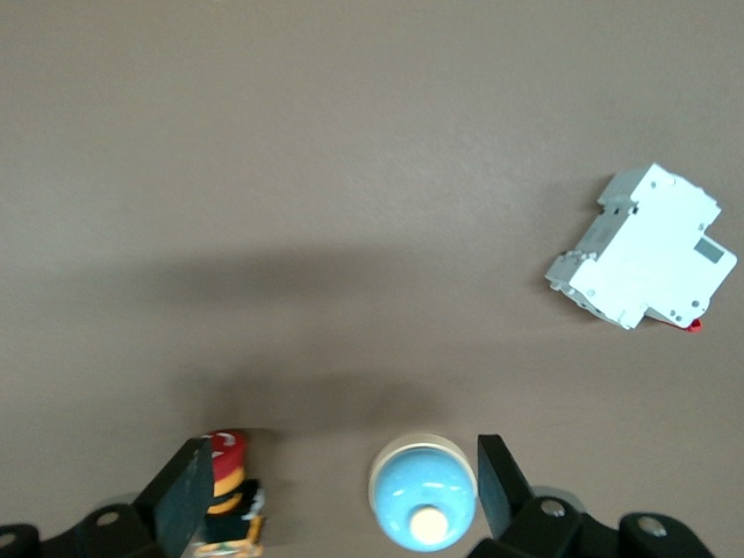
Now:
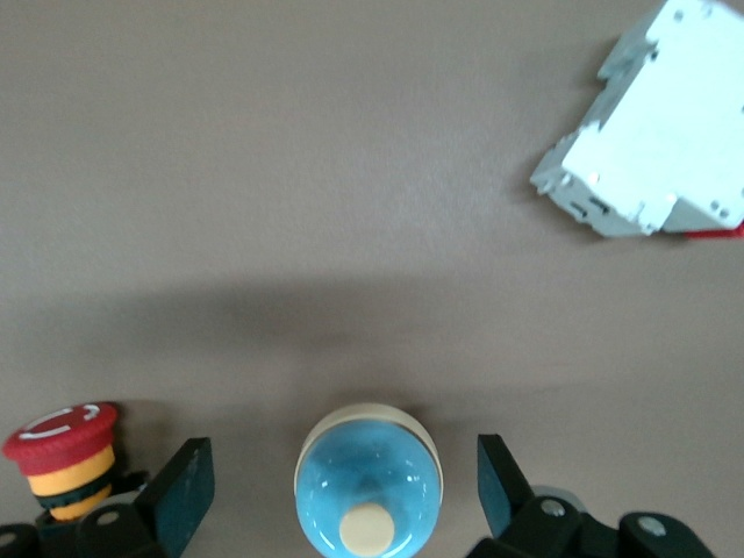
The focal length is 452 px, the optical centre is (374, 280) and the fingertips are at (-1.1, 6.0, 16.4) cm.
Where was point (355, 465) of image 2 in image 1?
[417, 479]
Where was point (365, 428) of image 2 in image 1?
[423, 453]
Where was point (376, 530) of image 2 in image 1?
[435, 524]
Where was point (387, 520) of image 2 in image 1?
[442, 517]
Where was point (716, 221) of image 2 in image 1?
[673, 322]
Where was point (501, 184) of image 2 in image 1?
[523, 278]
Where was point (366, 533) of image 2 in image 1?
[428, 526]
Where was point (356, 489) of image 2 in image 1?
[419, 497]
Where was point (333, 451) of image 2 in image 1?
[401, 470]
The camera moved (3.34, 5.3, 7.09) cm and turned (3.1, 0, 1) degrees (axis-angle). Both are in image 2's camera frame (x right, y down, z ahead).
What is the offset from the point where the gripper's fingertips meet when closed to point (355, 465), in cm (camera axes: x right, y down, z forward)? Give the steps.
Match in image 1: (417, 479)
Lens distortion: small
Corrected for the turn = (417, 479) rotated by (-3.1, 0, -1) degrees = (422, 508)
Shift in x = 422 - 355 = 67 px
Pixels from centre = 422 - 374 = 48 px
Depth = (focal length * move right - pixels from centre * move ahead) / shift = (452 * 3.34 - 48 * 7.09) / 67 = (1509.68 - 340.32) / 67 = 1169.36 / 67 = 17.5 cm
Right of the camera = (x - centre x) * depth / focal length = (355 - 374) * 17.5 / 452 = -0.7 cm
Down from the camera = (y - centre y) * depth / focal length = (465 - 280) * 17.5 / 452 = 7.2 cm
From the fingertips = (right, down, depth) - fingertips = (-0.7, 7.2, 17.5) - (-1.1, 6.0, 16.4) = (0.4, 1.2, 1.1) cm
Is that point where the fingertips would close? maybe
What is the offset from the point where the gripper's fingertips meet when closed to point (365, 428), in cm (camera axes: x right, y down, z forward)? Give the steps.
Match in image 1: (423, 453)
Lens distortion: small
Corrected for the turn = (423, 453) rotated by (-3.1, 0, -1) degrees = (427, 481)
Shift in x = 427 - 365 = 62 px
Pixels from centre = 427 - 374 = 53 px
Depth = (focal length * move right - pixels from centre * move ahead) / shift = (452 * 3.34 - 53 * 7.09) / 62 = (1509.68 - 375.77) / 62 = 1133.91 / 62 = 18.3 cm
Right of the camera = (x - centre x) * depth / focal length = (365 - 374) * 18.3 / 452 = -0.4 cm
Down from the camera = (y - centre y) * depth / focal length = (428 - 280) * 18.3 / 452 = 6.0 cm
From the fingertips = (right, down, depth) - fingertips = (-0.4, 6.0, 18.3) - (-1.1, 6.0, 16.4) = (0.7, 0.0, 1.9) cm
Is that point where the fingertips would close? no
